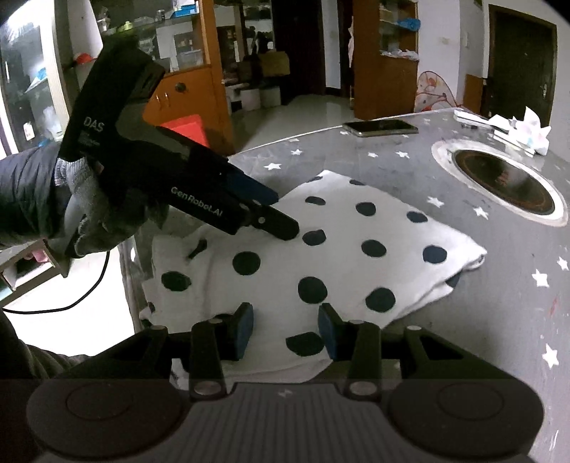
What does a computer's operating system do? It manages the computer's hardware and lets other programs run on it.
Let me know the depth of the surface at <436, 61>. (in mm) 2153 mm
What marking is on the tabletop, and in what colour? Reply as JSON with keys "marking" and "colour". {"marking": "stars", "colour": "white"}
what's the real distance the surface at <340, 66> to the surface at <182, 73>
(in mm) 2992 mm
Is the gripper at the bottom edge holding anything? No, its black fingers are open and do not appear to be gripping anything.
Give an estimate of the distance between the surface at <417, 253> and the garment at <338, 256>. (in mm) 66 mm
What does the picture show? A gloved hand with a black gripper device works on a white cloth with black dots, on a grey table with white stars, while another black gripper is at the bottom of the view.
